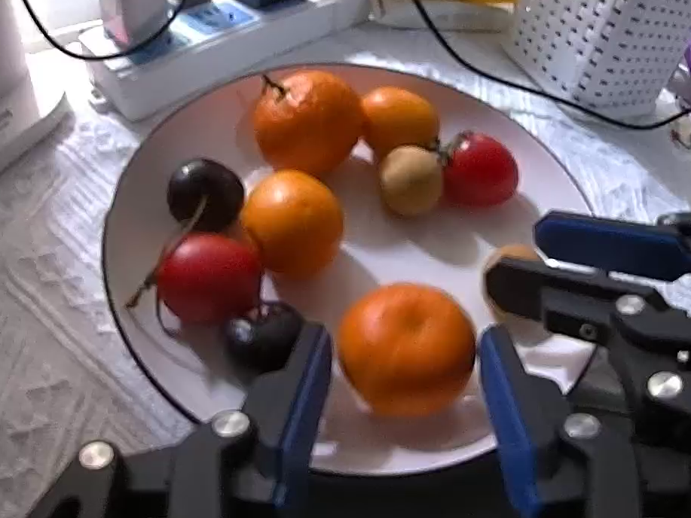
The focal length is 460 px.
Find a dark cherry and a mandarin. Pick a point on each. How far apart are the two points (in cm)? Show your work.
Dark cherry: pixel (262, 335), depth ~ 11.5 cm
Mandarin: pixel (407, 348), depth ~ 10.2 cm
Difference in the image plane ~ 3.8 cm
Depth difference = 11.5 - 10.2 = 1.3 cm
Straight-line distance = sqrt(difference in the image plane**2 + depth difference**2) = sqrt(3.8**2 + 1.3**2) = 4.0 cm
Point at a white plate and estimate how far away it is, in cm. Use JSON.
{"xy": [134, 198], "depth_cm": 13.7}
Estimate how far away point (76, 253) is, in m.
0.146
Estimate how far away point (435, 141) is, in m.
0.190
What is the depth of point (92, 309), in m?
0.135
